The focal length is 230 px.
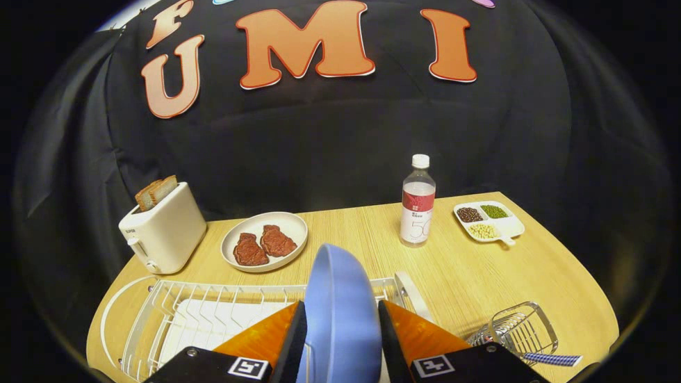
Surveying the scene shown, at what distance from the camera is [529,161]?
580 mm

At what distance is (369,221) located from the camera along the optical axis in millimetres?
544

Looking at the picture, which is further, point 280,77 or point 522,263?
point 280,77

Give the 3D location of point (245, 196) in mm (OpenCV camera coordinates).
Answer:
(-291, 12, 657)

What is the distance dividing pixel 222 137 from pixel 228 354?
25.04 inches

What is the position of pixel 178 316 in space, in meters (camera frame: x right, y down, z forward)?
(-0.284, 0.238, 0.258)

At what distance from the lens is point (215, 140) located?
1.879 ft

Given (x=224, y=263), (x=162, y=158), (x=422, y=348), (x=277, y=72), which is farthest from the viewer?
(x=162, y=158)

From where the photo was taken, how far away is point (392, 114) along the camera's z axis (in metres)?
0.548

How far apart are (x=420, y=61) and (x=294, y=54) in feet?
1.033

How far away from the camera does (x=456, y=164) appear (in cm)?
60.8

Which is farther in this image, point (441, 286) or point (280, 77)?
point (280, 77)

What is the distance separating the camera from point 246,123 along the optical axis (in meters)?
0.555

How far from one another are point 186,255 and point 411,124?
0.664m

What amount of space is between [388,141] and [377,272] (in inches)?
15.14

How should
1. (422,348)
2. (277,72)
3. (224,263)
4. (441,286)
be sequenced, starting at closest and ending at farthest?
1. (422,348)
2. (441,286)
3. (224,263)
4. (277,72)

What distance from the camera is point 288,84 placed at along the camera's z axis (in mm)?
509

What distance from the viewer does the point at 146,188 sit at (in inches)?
14.59

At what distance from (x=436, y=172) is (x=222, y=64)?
702mm

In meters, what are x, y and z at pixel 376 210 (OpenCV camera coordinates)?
(0.095, 0.056, 0.598)

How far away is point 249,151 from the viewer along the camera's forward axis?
1.948ft

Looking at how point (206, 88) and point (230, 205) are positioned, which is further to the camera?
point (230, 205)

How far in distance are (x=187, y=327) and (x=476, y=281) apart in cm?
49.4
